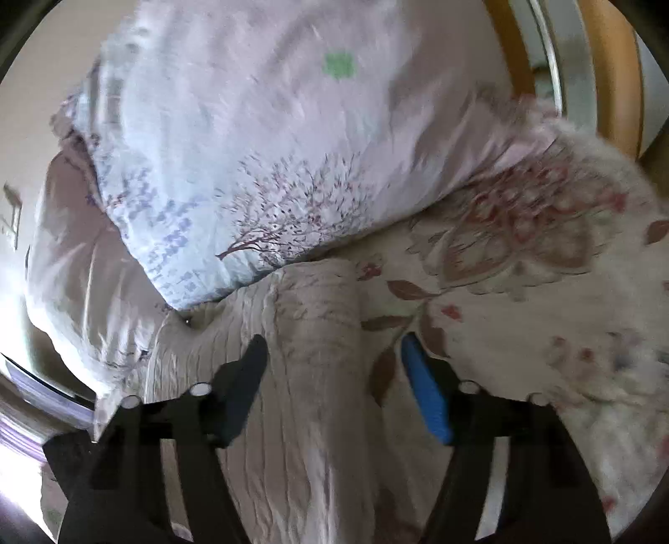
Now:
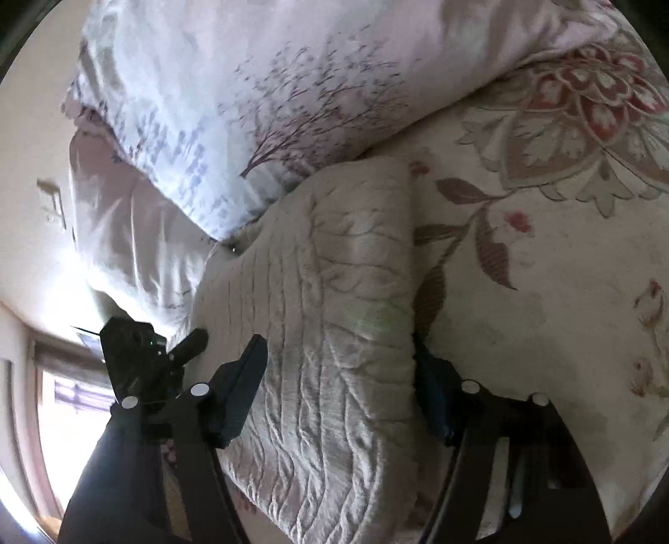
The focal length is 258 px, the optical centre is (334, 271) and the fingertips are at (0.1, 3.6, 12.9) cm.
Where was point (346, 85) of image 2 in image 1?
[330, 199]
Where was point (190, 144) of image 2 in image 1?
[176, 215]
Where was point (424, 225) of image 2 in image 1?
[377, 316]
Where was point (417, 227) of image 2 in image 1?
[371, 318]
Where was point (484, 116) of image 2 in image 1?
[429, 230]
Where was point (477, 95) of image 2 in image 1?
[426, 212]
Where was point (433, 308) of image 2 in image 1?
[387, 377]
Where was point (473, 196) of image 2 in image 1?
[417, 294]
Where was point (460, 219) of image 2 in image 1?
[407, 311]
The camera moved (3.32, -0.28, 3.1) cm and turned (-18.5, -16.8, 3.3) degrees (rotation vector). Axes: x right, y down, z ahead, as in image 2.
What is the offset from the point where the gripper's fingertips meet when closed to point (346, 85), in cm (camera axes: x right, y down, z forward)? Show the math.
Match in image 1: (330, 199)
Lens distortion: significant, but it mostly cancels in the depth
With the camera's turn undone = (330, 199) rotated by (18.5, 16.8, -3.3) degrees = (406, 88)
Shift in x = 406 - 346 = 60 px
Pixels from centre = 406 - 334 = 72 px
Depth = (focal length * move right - pixels from centre * move ahead) / shift = (258 * 3.32 - 72 * 3.1) / 60 = (856.56 - 223.2) / 60 = 633.36 / 60 = 10.6 cm
Right of the camera: about 0.6 cm
Down from the camera: about -9.5 cm
From the fingertips = (right, down, depth) - fingertips = (0.6, -9.5, 10.6) - (0.1, 3.6, 12.9) = (0.5, -13.1, -2.3) cm
Between the fingers? no
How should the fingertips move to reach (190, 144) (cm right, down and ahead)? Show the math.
Match in image 1: (176, 215)
Lens distortion: too large to triangulate
Depth: about 16.9 cm
Right of the camera: about -11.9 cm
Down from the camera: about -10.5 cm
From the fingertips = (right, down, depth) - fingertips = (-11.9, -10.5, 16.9) - (0.1, 3.6, 12.9) = (-12.0, -14.1, 4.0) cm
Between the fingers? no
